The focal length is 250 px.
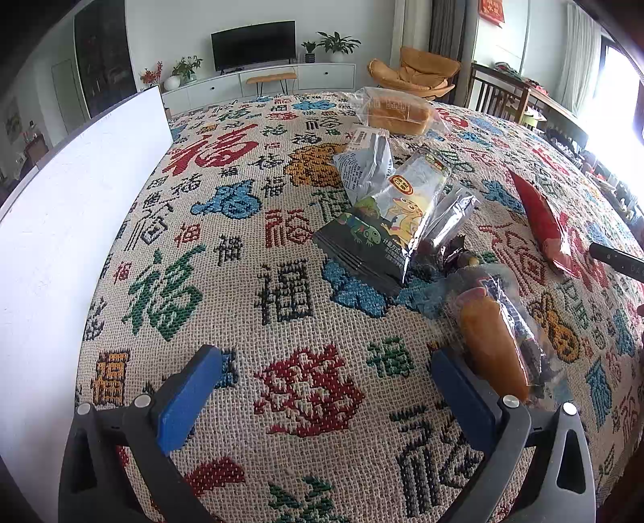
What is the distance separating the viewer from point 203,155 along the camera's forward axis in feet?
0.779

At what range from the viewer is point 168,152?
0.260 metres

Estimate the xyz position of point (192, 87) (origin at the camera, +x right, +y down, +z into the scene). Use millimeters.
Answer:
(-1367, -1942, 1718)

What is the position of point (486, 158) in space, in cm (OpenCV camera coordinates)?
(21.5, -15.8, 25.3)

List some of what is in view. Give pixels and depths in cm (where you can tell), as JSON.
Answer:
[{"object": "television", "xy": [253, 44]}, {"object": "silver foil packet", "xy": [450, 217], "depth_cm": 14.7}, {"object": "woven tablecloth", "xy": [250, 249], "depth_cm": 15.0}, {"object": "white board", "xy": [76, 225]}, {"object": "orange pastry", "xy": [492, 342], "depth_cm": 8.9}, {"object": "orange chair", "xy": [418, 72], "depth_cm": 149.1}]

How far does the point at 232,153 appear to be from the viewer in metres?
0.235

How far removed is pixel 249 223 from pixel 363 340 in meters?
0.110

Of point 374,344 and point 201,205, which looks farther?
point 201,205

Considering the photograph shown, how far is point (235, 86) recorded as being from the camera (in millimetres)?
1830

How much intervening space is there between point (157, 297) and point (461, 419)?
0.170 m

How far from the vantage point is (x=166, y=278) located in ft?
0.450

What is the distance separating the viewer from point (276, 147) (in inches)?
9.38

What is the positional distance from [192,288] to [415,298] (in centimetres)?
12.8

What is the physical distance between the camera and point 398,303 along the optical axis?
0.128m

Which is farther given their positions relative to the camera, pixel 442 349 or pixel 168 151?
pixel 168 151

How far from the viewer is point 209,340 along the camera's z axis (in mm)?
114

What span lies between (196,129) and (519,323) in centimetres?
45.5
